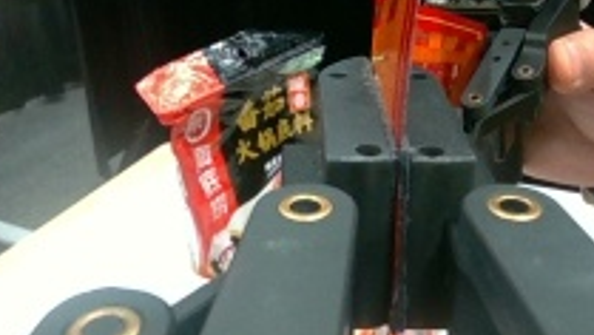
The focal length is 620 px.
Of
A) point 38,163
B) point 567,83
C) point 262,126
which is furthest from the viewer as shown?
point 38,163

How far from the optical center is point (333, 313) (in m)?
0.061

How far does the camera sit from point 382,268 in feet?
0.301

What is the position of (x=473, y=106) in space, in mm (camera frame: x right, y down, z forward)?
(60, -21, 205)

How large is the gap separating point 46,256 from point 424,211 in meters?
0.580

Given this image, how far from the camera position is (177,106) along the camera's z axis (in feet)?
1.318

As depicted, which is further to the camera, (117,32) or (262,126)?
(117,32)

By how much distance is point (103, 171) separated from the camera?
5.850ft

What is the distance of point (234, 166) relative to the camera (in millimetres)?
464

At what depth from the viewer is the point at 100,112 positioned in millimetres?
1714

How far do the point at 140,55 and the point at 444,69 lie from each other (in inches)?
57.77

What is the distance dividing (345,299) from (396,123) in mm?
40

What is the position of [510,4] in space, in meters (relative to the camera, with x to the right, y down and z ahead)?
(0.084, -0.065, 0.236)

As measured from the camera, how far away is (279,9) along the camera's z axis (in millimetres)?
1405

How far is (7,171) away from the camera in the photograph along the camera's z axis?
225.8cm

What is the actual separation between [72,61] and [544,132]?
285.6 centimetres

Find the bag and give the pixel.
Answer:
[396,26]

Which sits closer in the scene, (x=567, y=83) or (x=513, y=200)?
(x=513, y=200)
